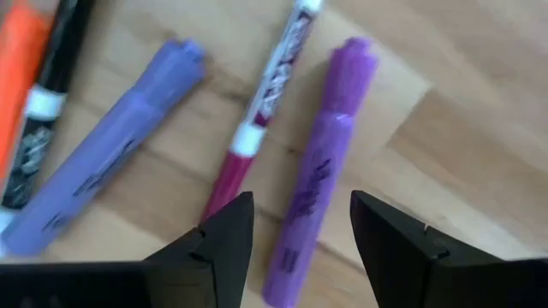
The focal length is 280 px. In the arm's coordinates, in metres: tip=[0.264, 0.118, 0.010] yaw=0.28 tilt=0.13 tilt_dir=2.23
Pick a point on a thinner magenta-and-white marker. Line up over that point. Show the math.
Thinner magenta-and-white marker: pixel (261, 121)
Going straight down, the gripper lands at: (302, 197)
Offset right in the picture ≈ -0.017 m
Offset up in the picture ≈ 0.031 m
Picture right, in the arm's axes = (cos(yaw), sin(yaw)) = (cos(0.28), sin(0.28)) = (0.961, 0.276)
Picture up, in the arm's axes = (-sin(yaw), cos(yaw)) = (-0.276, 0.961)
Move = offset right × picture right + offset up × picture up = -0.017 × (0.961, 0.276) + 0.031 × (-0.276, 0.961) = (-0.025, 0.025) m
Goal = tip + move = (0.264, 0.118) + (-0.025, 0.025) = (0.239, 0.143) m
Length of the move = √((-0.025)² + 0.025²) = 0.035 m
Lined up before the move (within 0.02 m)? 0.035 ≥ 0.02, so no
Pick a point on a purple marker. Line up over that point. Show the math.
Purple marker: pixel (318, 197)
Going straight down, the gripper lands at: (302, 197)
Offset right in the picture ≈ 0.007 m
Offset up in the picture ≈ 0.001 m
Picture right, in the arm's axes = (cos(yaw), sin(yaw)) = (cos(0.28), sin(0.28)) = (0.961, 0.276)
Picture up, in the arm's axes = (-sin(yaw), cos(yaw)) = (-0.276, 0.961)
Move = offset right × picture right + offset up × picture up = 0.007 × (0.961, 0.276) + 0.001 × (-0.276, 0.961) = (0.006, 0.003) m
Goal = tip + move = (0.264, 0.118) + (0.006, 0.003) = (0.270, 0.121) m
Length of the move = √(0.006² + 0.003²) = 0.007 m
Lined up before the move (within 0.02 m)? 0.007 < 0.02, so yes
